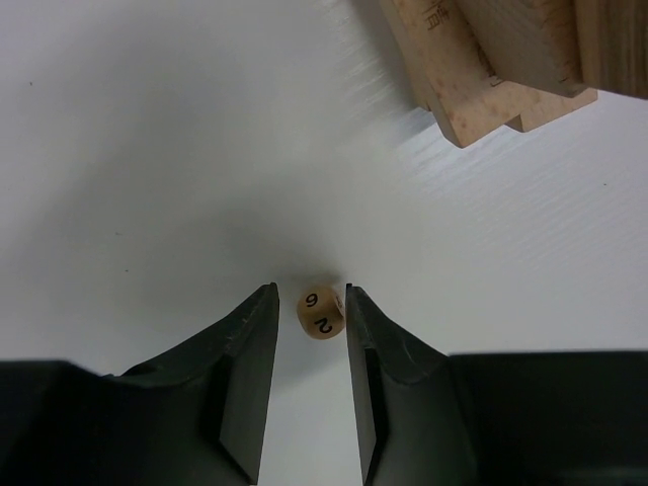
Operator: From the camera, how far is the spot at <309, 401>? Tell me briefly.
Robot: About 19.4 cm from the camera.
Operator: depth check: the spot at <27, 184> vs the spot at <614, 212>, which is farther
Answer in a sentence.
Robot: It would be the spot at <614, 212>.
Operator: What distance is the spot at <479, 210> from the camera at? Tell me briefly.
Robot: Roughly 15.1 cm.
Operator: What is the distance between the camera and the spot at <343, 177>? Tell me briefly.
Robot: Depth: 13.9 cm.
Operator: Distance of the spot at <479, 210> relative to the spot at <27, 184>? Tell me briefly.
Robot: roughly 15.7 cm
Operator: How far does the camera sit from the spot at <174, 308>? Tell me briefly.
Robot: Approximately 15.8 cm.
